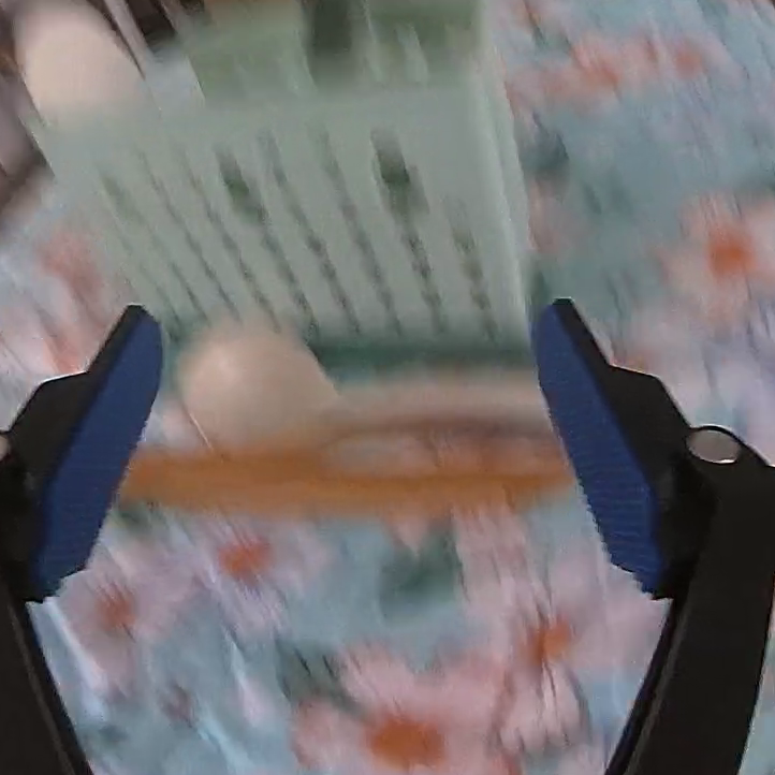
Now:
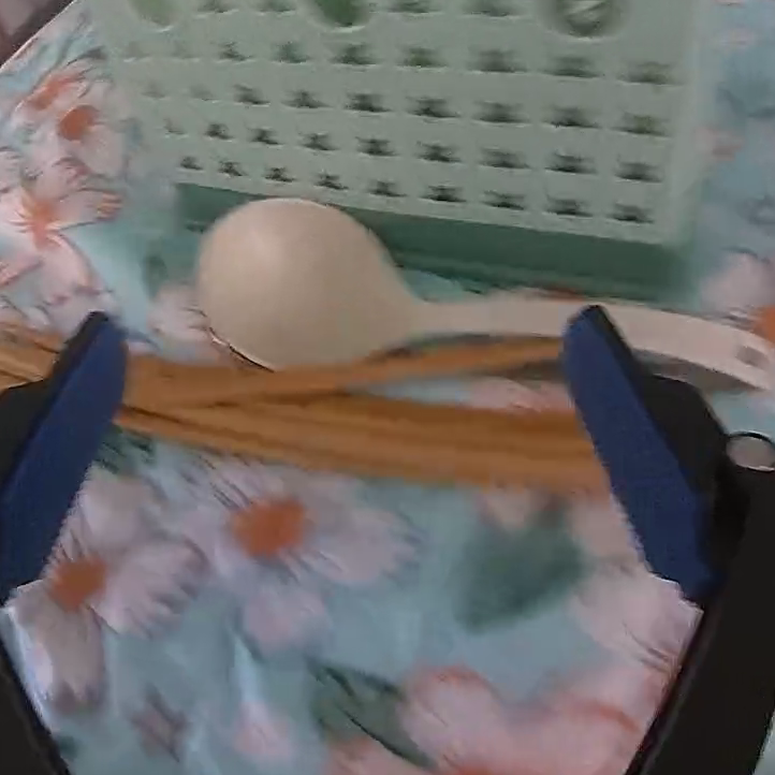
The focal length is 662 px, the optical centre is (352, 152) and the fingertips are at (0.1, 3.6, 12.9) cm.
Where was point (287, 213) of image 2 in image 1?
[242, 343]
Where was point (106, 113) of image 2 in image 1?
[101, 267]
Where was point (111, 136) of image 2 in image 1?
[107, 285]
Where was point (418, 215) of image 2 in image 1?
[334, 335]
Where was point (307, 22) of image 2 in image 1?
[234, 220]
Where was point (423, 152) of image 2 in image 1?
[330, 297]
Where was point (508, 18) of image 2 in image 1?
[364, 213]
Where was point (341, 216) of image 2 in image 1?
[283, 341]
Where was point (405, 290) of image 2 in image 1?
[331, 388]
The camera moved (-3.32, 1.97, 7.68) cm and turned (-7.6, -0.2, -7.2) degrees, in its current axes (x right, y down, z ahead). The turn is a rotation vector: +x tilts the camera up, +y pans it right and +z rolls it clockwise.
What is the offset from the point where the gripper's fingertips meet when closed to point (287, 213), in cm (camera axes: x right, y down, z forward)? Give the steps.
Match in image 1: (242, 343)
Lens distortion: too large to triangulate
Estimated depth ≈ 20.5 cm
Right of the camera = (x - centre x) * depth / focal length = (287 - 352) * 20.5 / 662 = -2.0 cm
Down from the camera = (y - centre y) * depth / focal length = (213 - 152) * 20.5 / 662 = 1.9 cm
From the fingertips = (right, down, depth) - fingertips = (-2.0, 1.9, 20.5) - (0.1, 3.6, 12.9) = (-2.1, -1.7, 7.6) cm
If I closed now, would that point be between the fingertips? no
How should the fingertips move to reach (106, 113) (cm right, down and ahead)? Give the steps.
Match in image 1: (101, 267)
Lens distortion: too large to triangulate
Estimated depth ≈ 28.5 cm
Right of the camera ≈ -11.2 cm
Down from the camera ≈ -1.8 cm
From the fingertips = (right, down, depth) - fingertips = (-11.2, -1.8, 28.5) - (0.1, 3.6, 12.9) = (-11.3, -5.4, 15.6) cm
If I closed now, would that point be between the fingertips? no
